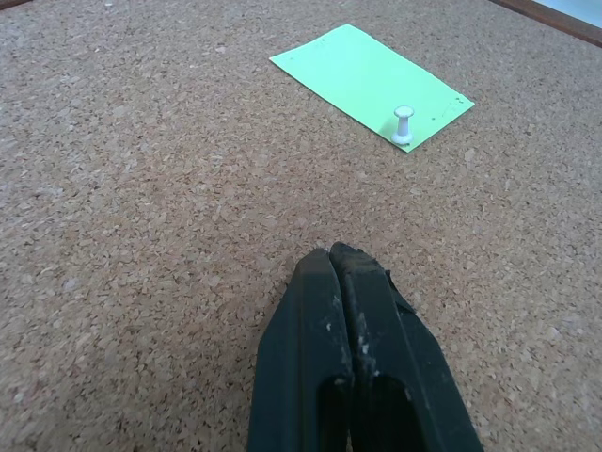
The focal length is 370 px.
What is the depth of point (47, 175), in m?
0.110
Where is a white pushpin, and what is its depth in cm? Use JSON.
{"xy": [402, 137], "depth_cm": 13.7}
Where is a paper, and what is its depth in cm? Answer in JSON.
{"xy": [345, 66], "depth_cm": 16.2}
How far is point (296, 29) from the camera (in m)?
0.174
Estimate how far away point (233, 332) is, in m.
0.092
